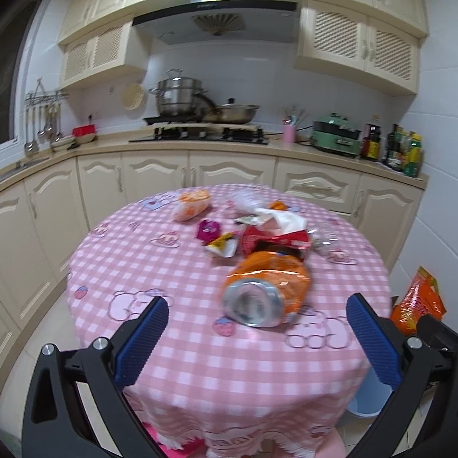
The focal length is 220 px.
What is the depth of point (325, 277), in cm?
30.5
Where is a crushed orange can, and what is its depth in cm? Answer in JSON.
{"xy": [267, 291], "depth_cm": 21.2}
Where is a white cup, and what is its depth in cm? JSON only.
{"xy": [286, 220], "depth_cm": 32.6}
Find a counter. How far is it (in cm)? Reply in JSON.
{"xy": [220, 148], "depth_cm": 90.6}
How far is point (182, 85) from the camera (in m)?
0.963
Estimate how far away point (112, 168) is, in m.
0.970
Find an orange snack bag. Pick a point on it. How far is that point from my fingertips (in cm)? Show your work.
Where the fingertips would meet: at (256, 292), depth ≈ 13.1 cm
Orange snack bag: at (191, 208), depth ≈ 39.6 cm
Forward = object depth - fingertip depth = 39.6 - 13.1 = 26.5 cm
Right of the fingertips ≈ -12.2 cm
Down from the fingertips ≈ -8.7 cm
Distance = sqrt(forward^2 + right^2 + down^2) = sqrt(26.5^2 + (-12.2)^2 + (-8.7)^2) = 30.4 cm
